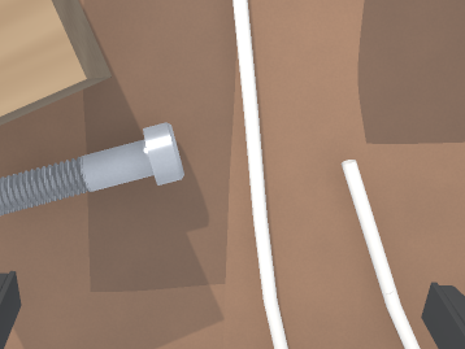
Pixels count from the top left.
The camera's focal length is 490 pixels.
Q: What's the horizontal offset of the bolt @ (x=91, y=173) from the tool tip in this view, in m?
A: Left 0.038 metres
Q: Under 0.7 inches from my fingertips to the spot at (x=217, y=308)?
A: Nope
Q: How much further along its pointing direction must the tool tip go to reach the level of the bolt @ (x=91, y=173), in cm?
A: 2.9 centimetres
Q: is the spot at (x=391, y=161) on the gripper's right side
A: Yep
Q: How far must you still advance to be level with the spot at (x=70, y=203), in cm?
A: 3.9 centimetres
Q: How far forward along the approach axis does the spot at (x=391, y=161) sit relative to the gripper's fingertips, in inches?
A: 2.0 inches
